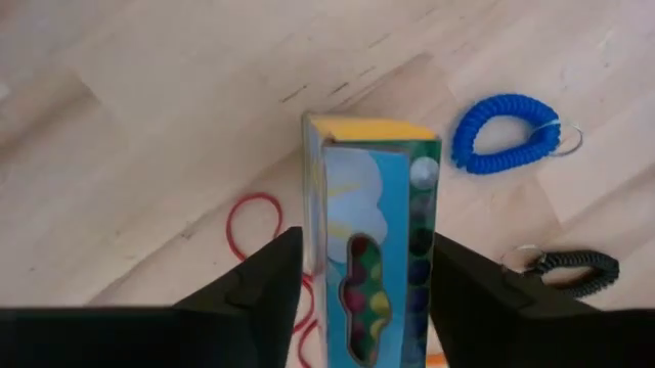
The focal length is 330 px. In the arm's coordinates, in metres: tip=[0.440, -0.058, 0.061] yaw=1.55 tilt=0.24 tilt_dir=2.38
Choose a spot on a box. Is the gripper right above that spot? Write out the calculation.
Box: pixel (372, 156)
Spot straight below the gripper: (360, 244)
Gap right in the picture: about -0.006 m (measured parallel to the ground, though from here the point appears right of the landing spot)
Gap up in the picture: about 0.032 m
Picture right, in the arm's axes = (cos(yaw), sin(yaw)) = (cos(1.55), sin(1.55)) = (0.021, 1.000)
Picture up, in the arm's axes = (-sin(yaw), cos(yaw)) = (-1.000, 0.021)
Move = gap right * picture right + gap up * picture up = -0.006 * (0.021, 1.000) + 0.032 * (-1.000, 0.021) = (-0.032, -0.005) m
New position = tip + move = (0.440, -0.058) + (-0.032, -0.005) = (0.408, -0.063) m
Length of the move = sqrt((-0.032)^2 + (-0.005)^2) = 0.032 m
Lined up (within 0.02 m)? 0.032 >= 0.02, so no
